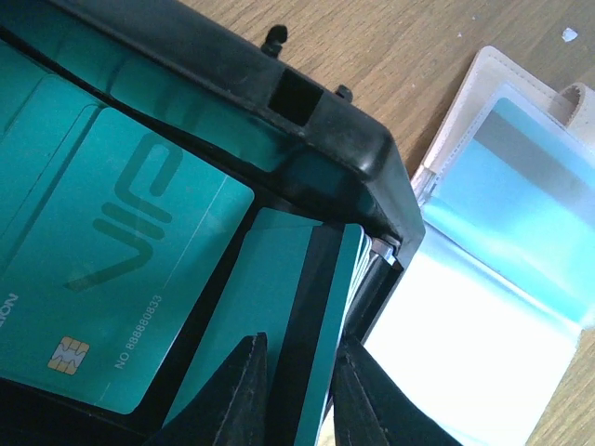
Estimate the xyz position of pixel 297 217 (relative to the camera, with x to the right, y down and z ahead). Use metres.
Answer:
(0.001, -0.003, 0.108)

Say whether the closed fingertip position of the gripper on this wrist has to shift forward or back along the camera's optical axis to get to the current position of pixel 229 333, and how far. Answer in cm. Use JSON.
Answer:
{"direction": "forward", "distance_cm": 1.8}

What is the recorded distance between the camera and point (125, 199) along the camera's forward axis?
0.113 m

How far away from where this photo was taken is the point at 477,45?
0.147m

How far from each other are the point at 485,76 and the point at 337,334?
124 mm

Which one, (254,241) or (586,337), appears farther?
(586,337)

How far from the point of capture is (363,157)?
56mm

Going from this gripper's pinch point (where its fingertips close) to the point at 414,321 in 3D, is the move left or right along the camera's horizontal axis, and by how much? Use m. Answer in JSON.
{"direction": "right", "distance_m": 0.045}

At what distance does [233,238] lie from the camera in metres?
0.124

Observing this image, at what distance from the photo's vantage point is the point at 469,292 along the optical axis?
144mm

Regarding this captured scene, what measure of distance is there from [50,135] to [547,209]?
17.6 centimetres

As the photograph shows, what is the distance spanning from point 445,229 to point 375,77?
0.211 ft

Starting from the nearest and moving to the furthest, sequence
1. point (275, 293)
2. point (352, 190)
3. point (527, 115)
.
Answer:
1. point (352, 190)
2. point (275, 293)
3. point (527, 115)

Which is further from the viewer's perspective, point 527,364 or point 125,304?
point 527,364

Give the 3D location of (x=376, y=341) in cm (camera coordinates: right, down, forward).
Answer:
(3.1, 4.3, 13.8)

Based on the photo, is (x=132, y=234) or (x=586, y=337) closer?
(x=132, y=234)

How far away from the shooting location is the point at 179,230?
11.8 cm

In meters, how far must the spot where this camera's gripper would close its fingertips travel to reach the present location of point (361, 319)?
0.022

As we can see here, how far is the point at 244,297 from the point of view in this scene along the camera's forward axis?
0.374ft

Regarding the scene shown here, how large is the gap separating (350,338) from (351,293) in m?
0.011

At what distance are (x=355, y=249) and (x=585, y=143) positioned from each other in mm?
119

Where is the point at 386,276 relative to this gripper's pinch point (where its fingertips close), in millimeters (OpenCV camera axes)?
(25, -20, 9)

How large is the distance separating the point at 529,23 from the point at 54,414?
0.232m

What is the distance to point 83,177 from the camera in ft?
0.360

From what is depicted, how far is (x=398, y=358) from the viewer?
0.141 meters

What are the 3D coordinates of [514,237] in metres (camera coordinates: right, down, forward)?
(0.086, 0.004, 0.142)

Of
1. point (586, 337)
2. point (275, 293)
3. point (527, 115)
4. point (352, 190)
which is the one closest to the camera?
point (352, 190)
